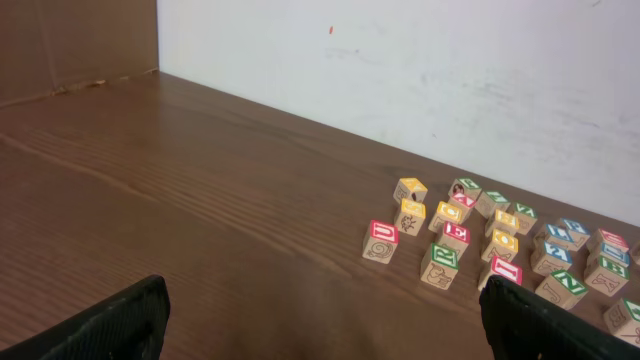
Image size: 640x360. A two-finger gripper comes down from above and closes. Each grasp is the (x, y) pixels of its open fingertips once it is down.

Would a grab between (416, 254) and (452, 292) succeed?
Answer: Yes

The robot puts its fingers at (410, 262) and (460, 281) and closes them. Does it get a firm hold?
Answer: Yes

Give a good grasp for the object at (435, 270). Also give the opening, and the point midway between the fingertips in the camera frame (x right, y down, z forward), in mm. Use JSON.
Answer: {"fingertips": [[411, 262], [458, 280]], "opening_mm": 51, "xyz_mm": [119, 96, 343]}

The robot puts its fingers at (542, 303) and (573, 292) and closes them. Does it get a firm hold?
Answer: Yes

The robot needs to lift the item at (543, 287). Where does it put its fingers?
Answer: [[533, 275], [579, 319]]

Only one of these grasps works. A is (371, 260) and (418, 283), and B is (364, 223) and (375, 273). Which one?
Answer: B

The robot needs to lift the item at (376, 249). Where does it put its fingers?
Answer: [[353, 240], [400, 253]]

